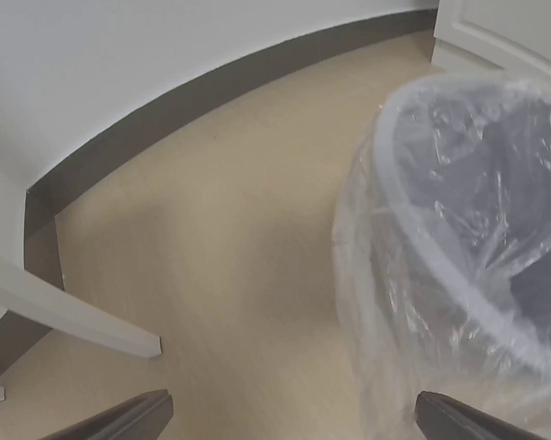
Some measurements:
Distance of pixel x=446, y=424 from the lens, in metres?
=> Maybe 0.058 metres.
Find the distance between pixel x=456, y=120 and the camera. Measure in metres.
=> It's roughly 0.204 metres from the lens.
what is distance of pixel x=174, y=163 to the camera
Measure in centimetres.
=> 54.7 centimetres from the camera.
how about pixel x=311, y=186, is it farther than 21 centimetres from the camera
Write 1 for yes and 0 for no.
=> 1
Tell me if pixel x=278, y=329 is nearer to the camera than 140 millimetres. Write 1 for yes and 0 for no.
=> 0
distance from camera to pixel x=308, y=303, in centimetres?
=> 32.9 centimetres from the camera.
